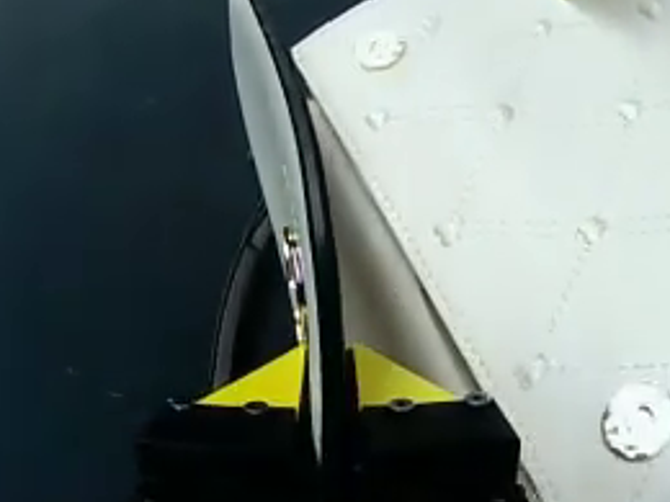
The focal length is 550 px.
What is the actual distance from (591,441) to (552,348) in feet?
0.090

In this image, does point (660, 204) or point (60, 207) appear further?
point (60, 207)

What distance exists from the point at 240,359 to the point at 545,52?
0.527ft

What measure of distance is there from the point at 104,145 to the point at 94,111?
0.035 metres

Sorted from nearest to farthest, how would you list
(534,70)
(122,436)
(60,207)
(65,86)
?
(534,70) < (122,436) < (60,207) < (65,86)

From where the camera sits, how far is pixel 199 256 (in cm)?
24.3

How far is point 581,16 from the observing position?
0.515 feet

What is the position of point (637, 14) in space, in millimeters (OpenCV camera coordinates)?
(100, -73, 146)

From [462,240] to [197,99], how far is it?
18.6 centimetres

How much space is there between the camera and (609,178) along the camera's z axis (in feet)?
0.460

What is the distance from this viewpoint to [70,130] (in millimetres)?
320

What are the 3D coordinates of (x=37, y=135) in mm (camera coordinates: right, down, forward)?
(-209, -74, 336)

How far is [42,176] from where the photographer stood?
31.7cm

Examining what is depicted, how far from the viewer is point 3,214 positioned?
1.054ft

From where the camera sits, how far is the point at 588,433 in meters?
0.123

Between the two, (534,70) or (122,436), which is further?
(122,436)

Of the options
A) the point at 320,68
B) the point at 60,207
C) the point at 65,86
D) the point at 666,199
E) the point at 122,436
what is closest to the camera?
the point at 666,199

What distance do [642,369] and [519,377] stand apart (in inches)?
1.29

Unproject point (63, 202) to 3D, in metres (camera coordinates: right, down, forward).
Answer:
(-0.163, -0.025, 0.298)

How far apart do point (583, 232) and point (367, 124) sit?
0.079 m

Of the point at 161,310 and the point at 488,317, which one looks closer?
the point at 488,317

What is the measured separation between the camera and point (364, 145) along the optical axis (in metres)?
0.175

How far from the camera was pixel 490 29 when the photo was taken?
0.559ft
